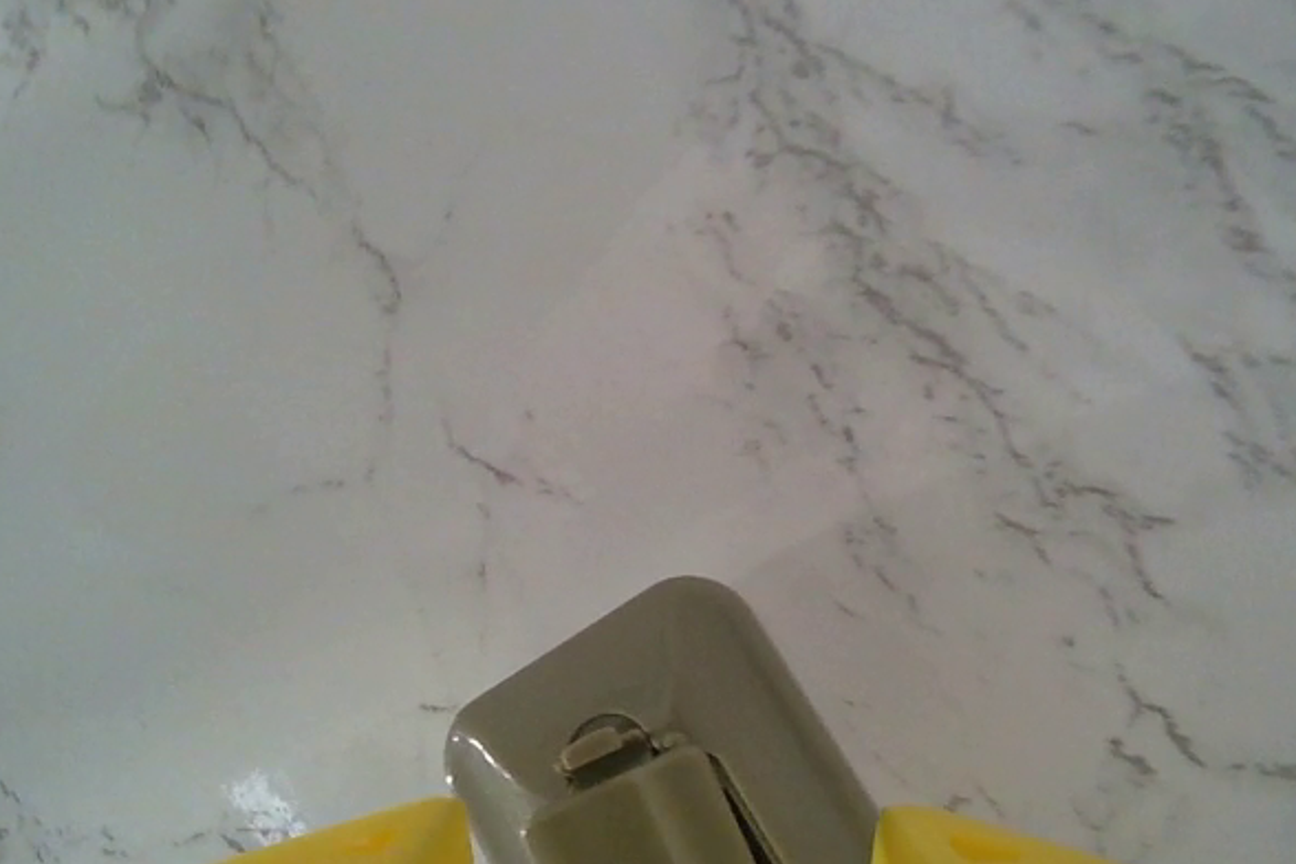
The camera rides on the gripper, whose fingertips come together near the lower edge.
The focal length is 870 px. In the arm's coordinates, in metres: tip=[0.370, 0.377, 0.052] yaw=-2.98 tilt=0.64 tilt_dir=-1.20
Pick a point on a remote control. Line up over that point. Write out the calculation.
Remote control: at (635, 713)
Spot straight below the gripper: (682, 834)
Gap right in the picture ~ -0.007 m
Gap up in the picture ~ 0.013 m
Picture right, in the arm's axes = (cos(yaw), sin(yaw)) = (cos(-2.98), sin(-2.98)) = (-0.987, -0.161)
Picture up, in the arm's axes = (-sin(yaw), cos(yaw)) = (0.161, -0.987)
Move = gap right * picture right + gap up * picture up = -0.007 * (-0.987, -0.161) + 0.013 * (0.161, -0.987) = (0.009, -0.012) m
Goal = tip + move = (0.370, 0.377) + (0.009, -0.012) = (0.379, 0.365) m
Distance to move = sqrt(0.009**2 + (-0.012)**2) = 0.015 m
Lined up before moving (within 0.02 m)? 0.015 < 0.02, so yes
